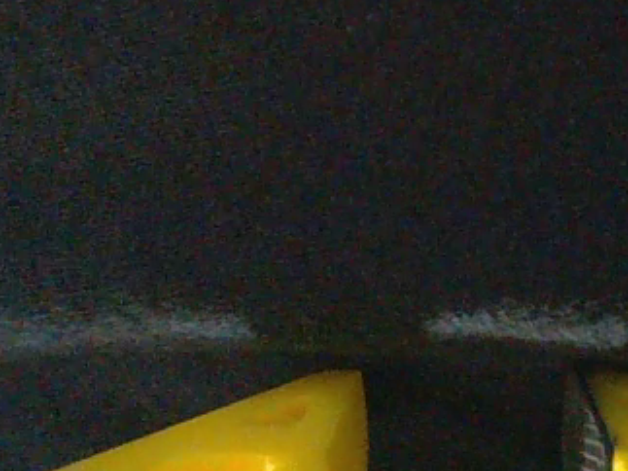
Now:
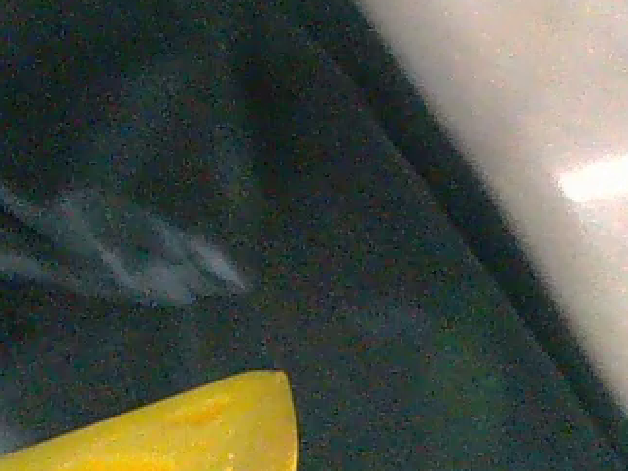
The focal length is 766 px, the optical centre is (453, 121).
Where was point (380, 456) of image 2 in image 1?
out of view
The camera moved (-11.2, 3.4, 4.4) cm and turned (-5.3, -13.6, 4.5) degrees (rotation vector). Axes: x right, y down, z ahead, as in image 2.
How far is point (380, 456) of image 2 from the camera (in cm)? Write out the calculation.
Match in image 1: out of view, so can't triangulate
Estimated depth ≈ 15.7 cm
